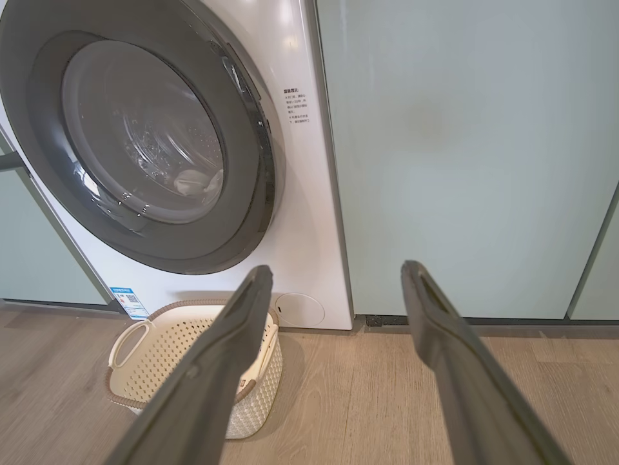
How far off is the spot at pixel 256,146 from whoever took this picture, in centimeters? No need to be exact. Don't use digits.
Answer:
forty-four centimetres
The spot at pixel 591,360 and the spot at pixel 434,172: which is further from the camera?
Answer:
the spot at pixel 591,360
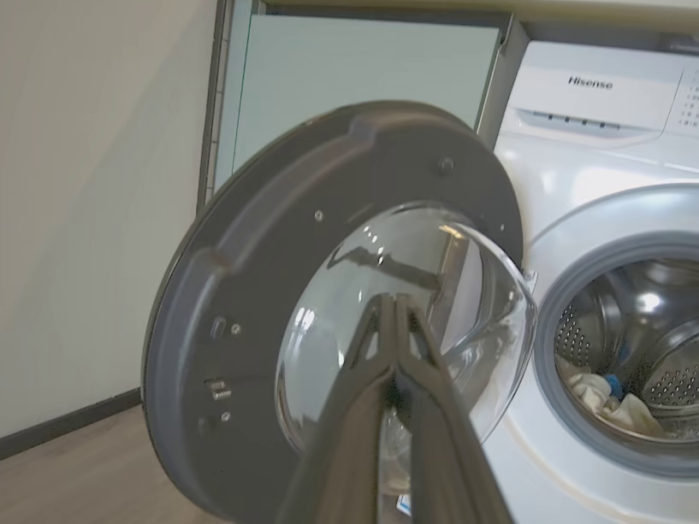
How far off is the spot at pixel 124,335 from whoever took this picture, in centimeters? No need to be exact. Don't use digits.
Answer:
ninety-four centimetres
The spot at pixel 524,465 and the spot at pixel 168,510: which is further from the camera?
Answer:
the spot at pixel 168,510
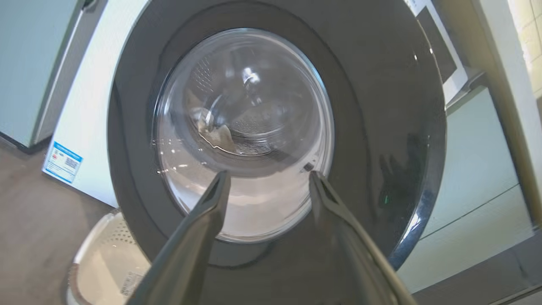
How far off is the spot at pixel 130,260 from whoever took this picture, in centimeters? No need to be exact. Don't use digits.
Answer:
fifty centimetres
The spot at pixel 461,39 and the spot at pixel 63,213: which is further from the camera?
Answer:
the spot at pixel 63,213
